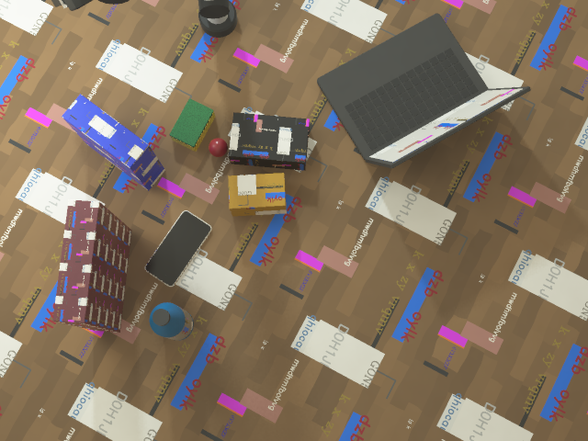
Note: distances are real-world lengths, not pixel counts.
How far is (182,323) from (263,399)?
0.247m

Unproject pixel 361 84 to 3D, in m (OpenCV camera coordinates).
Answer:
(0.144, -0.290, 1.724)

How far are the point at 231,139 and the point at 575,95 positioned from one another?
0.737m

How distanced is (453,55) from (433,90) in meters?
0.091

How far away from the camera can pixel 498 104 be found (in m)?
1.530

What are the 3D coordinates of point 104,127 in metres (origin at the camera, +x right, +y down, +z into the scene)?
(-0.357, -0.176, 1.527)

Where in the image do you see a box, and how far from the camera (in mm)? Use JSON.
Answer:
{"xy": [92, 268], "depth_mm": 1396}

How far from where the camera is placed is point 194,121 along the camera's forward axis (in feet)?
5.521

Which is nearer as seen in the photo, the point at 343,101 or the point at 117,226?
the point at 117,226

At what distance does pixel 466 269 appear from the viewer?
1.657 meters

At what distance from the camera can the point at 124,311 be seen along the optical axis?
1.648 meters

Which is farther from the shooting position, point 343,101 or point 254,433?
point 343,101

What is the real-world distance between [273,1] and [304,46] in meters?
0.125

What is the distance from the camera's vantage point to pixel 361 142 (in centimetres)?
169.9

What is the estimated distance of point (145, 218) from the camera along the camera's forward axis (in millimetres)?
1685

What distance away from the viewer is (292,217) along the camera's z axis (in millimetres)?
1682

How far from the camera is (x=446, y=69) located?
1728mm
